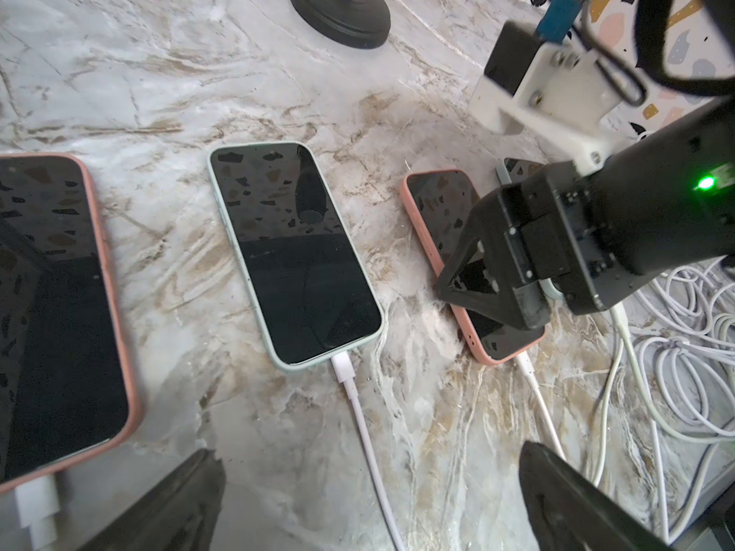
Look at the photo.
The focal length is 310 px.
Left of the end effector or right of it, where's the white plug at (x=37, y=501)?
=> left
Determine the vertical component, in the gripper camera image, of the white plug at (x=37, y=501)'s offset from the gripper's pointing line.
=> 0.036 meters down
how far forward along the tool axis is the white plug at (x=37, y=501) relative to the finger tips
=> 0.010 meters
